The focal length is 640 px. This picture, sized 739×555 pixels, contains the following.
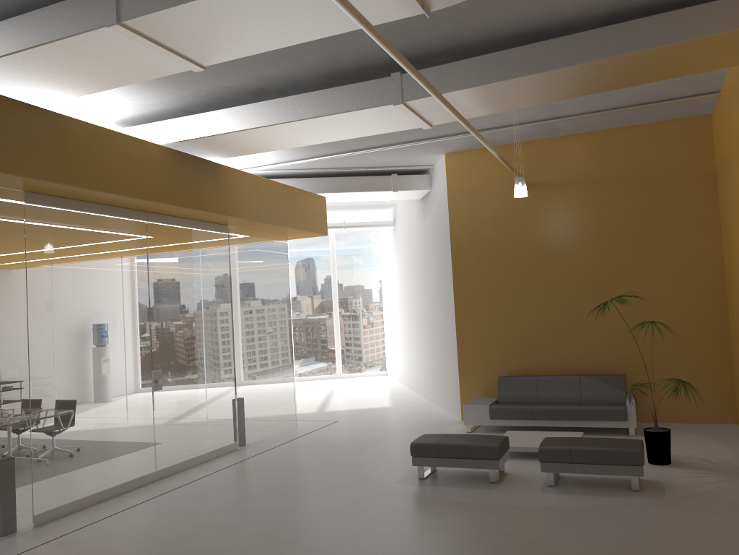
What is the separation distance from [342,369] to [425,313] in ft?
19.9

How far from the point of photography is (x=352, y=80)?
23.7ft

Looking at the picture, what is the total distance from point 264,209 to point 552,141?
469 cm

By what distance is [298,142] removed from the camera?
789 cm

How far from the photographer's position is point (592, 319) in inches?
391

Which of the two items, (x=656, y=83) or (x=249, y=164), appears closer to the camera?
(x=656, y=83)

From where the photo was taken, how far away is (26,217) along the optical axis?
20.9 ft

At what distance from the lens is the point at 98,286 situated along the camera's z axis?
715cm

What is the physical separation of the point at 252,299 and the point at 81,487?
3.92 metres

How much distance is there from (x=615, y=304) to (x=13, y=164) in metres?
8.18

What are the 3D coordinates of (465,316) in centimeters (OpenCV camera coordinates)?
(161, 66, 1070)

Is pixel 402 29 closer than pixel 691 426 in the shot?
Yes

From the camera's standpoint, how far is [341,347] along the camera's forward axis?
18559 millimetres

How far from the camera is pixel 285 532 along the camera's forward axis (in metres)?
5.64

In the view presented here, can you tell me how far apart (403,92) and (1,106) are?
372 centimetres

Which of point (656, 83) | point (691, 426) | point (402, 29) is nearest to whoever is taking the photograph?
point (402, 29)

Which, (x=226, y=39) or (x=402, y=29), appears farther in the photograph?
(x=402, y=29)

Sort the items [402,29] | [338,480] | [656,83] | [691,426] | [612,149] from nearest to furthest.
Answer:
[402,29], [338,480], [656,83], [691,426], [612,149]

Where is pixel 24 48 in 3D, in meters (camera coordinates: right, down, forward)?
(-2.72, -1.80, 5.05)

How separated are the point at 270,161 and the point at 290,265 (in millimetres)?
7940

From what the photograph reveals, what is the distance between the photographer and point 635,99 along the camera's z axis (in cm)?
848

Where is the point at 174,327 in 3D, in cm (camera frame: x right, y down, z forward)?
(-252, 65, 826)

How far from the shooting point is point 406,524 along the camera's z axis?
5686 mm
